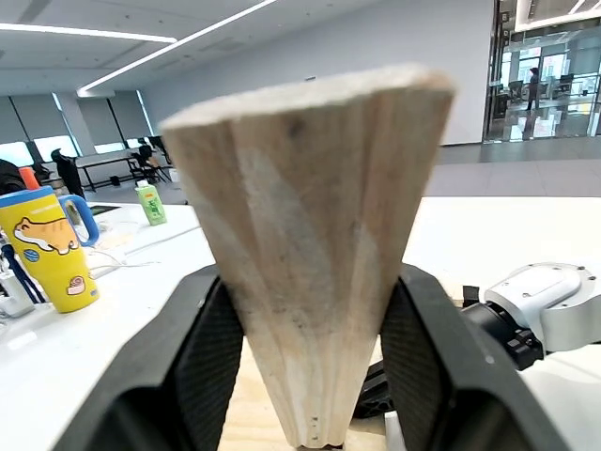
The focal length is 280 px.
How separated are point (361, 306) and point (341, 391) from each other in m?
0.046

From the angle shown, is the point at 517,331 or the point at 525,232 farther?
the point at 525,232

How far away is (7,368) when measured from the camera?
0.374 m

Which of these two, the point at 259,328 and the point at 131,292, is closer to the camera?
the point at 259,328

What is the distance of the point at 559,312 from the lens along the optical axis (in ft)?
0.627

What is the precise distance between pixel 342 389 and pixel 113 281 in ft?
2.049

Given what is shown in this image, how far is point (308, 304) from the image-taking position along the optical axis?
0.070 meters

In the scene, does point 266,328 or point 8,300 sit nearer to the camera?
point 266,328

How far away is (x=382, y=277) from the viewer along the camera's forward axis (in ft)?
0.225

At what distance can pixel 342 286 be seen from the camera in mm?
67

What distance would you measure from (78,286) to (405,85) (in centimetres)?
61.3

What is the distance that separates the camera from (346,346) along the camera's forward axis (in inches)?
3.24

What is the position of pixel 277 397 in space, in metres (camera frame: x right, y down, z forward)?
(-0.011, 0.058, 0.109)

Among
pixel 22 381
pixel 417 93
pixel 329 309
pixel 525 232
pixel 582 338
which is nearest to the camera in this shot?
pixel 417 93

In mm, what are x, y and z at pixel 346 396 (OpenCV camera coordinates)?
(15, 56, 106)

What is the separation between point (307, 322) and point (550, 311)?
206mm

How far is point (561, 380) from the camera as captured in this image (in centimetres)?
24.7

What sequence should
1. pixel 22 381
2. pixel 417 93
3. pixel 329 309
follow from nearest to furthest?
pixel 417 93, pixel 329 309, pixel 22 381

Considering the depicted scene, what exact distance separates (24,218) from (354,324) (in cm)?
56.2

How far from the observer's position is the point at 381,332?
0.082m

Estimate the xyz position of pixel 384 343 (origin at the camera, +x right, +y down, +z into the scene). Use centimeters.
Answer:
(2.2, 2.8, 8.0)

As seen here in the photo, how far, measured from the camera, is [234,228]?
6.2 cm

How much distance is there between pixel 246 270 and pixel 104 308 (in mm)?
537
